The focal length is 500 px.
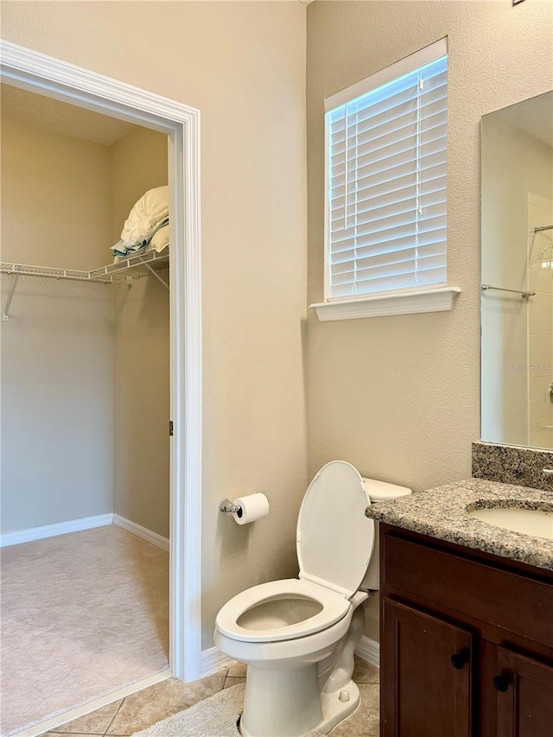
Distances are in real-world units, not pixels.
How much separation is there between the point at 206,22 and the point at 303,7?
0.62 meters

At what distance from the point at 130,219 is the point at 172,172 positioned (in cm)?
112

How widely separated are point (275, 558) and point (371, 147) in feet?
5.94

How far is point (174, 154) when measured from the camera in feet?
6.41

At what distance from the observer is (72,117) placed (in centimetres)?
325

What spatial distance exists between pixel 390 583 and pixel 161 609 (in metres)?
1.57

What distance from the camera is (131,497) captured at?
142 inches

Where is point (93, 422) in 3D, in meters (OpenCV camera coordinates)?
(-1.36, 0.40, 3.73)

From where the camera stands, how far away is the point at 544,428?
1545 millimetres

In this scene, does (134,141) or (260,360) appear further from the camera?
(134,141)

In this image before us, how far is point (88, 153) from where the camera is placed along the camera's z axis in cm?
368

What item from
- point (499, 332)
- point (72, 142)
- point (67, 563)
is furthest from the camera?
point (72, 142)

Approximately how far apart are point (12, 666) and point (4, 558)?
1246 millimetres

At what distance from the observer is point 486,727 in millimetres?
1146

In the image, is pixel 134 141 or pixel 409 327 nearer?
pixel 409 327

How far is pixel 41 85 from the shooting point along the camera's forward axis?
162 centimetres

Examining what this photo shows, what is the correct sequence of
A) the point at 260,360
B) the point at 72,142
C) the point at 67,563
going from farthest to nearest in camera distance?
the point at 72,142, the point at 67,563, the point at 260,360

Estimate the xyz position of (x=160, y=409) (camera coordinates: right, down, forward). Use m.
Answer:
(-0.76, 0.27, 3.29)

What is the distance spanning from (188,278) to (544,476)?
4.53ft

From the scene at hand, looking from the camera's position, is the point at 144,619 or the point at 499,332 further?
the point at 144,619

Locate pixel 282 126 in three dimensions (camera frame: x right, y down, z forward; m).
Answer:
(0.03, -1.08, 2.23)

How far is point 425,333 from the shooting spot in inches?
73.1

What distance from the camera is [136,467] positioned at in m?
3.53
